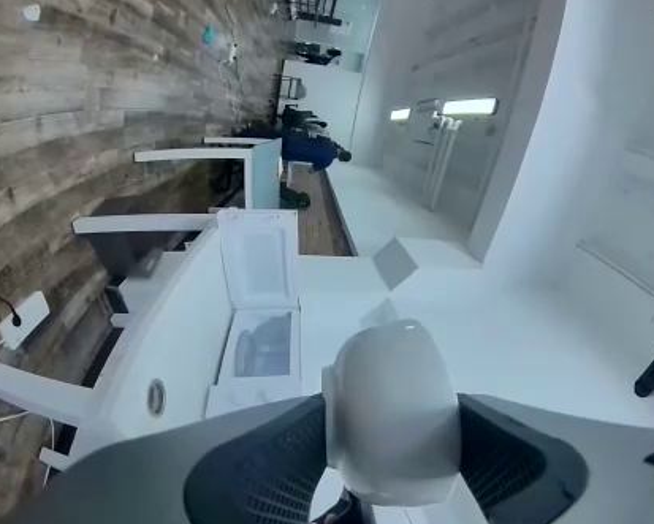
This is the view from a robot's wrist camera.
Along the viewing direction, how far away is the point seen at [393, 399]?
Approximately 89 millimetres.
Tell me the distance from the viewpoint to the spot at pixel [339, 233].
Approximately 2247 millimetres.
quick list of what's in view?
gripper, white tables, open white container, wood-look floor, person, ceiling lights
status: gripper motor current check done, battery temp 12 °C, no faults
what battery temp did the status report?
The status reported a battery temp of 12 °C.
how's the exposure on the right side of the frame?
bright, a bit washed out
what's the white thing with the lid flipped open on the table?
It's an open white box or case with a hinged lid.
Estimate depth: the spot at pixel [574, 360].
Approximately 753 millimetres.
